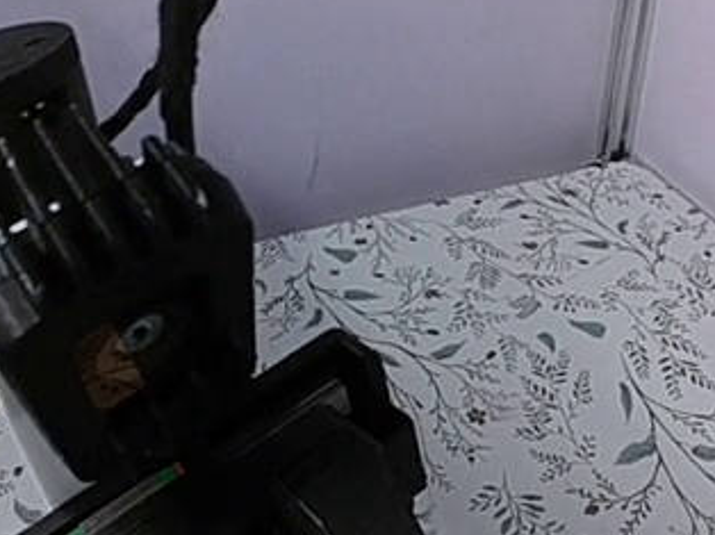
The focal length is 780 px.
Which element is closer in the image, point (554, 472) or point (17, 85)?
point (17, 85)

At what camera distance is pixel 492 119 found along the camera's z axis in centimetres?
80.6

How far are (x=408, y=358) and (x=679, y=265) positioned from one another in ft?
0.901

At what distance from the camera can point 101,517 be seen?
139mm

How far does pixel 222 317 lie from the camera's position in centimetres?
10.3

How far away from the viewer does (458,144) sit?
807 mm

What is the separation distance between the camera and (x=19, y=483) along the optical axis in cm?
48.7

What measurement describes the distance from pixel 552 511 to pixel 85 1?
0.524 m

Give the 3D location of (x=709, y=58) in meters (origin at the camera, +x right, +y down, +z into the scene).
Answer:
(0.346, -0.211, 0.697)

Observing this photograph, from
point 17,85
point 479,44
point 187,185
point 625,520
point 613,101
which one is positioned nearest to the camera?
point 187,185

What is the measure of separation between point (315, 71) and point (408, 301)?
0.235 metres

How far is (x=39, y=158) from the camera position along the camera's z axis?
0.286 feet

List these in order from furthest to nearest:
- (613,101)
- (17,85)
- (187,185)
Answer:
(613,101)
(17,85)
(187,185)

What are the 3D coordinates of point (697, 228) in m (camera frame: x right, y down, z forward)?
(0.331, -0.038, 0.705)

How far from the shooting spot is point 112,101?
2.126 ft

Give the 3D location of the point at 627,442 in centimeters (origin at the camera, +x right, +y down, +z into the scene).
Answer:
(18.3, 12.2, 50.0)

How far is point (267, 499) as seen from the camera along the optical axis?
5.53 inches

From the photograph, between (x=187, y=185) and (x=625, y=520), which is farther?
(x=625, y=520)

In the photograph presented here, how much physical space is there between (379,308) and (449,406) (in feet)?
0.394

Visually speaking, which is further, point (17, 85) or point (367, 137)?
point (367, 137)

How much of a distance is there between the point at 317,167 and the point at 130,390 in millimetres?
673

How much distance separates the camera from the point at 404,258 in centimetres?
68.2

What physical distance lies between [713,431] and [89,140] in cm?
51.8
